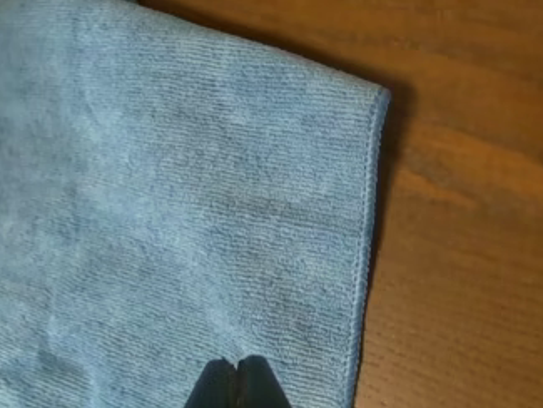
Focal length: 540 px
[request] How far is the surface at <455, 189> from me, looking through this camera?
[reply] 0.199 meters
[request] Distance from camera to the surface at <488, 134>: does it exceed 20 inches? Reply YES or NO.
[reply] NO
